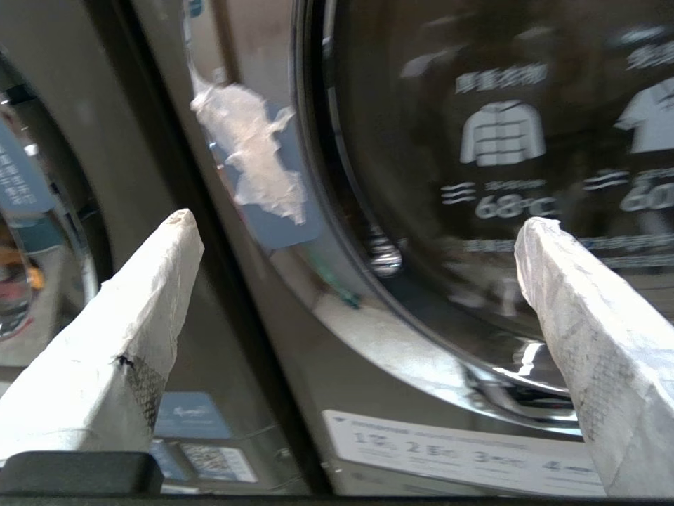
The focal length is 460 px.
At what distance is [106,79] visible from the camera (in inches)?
14.34

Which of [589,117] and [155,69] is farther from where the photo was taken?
[155,69]

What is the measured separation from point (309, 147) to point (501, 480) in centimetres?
43.3

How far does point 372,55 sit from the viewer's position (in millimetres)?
243

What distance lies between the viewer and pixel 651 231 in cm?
25.8

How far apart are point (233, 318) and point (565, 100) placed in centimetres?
39.7

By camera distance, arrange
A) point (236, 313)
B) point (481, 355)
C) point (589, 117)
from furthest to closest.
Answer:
point (236, 313), point (481, 355), point (589, 117)

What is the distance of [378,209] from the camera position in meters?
0.289

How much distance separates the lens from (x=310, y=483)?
0.684 metres

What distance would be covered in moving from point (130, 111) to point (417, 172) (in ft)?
0.852

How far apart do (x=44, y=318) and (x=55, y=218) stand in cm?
19.0

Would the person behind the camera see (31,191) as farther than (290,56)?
Yes

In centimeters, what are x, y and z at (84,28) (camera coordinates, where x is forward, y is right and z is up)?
(34.4, -19.9, 17.6)

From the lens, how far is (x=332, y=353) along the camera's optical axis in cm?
44.7

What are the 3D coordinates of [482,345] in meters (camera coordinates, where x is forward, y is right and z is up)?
(0.322, 0.101, -0.065)

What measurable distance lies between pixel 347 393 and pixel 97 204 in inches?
12.55

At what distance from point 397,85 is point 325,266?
0.398ft

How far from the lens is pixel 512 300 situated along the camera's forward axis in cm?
31.4

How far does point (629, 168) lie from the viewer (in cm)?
23.9

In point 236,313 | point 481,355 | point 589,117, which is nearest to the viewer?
point 589,117

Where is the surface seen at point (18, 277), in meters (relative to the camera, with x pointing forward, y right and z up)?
(0.518, -0.383, -0.030)

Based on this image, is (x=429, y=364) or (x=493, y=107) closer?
(x=493, y=107)

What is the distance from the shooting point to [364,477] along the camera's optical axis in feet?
1.838
